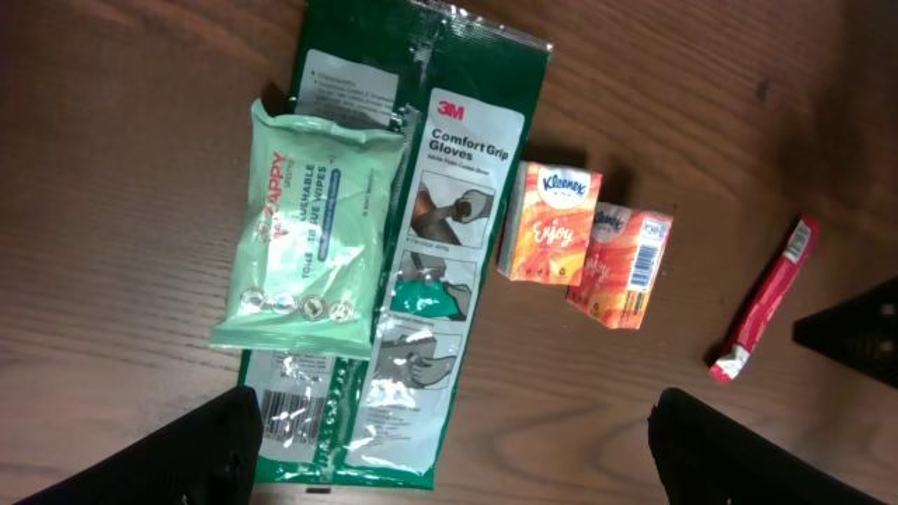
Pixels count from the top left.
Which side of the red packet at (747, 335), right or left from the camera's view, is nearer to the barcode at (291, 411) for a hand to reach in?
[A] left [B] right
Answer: [A] left
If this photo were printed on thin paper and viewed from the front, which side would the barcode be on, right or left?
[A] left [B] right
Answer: [A] left
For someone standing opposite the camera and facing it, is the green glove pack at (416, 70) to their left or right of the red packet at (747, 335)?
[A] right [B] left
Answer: [A] right
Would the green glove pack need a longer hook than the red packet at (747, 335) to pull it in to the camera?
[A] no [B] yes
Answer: [A] no
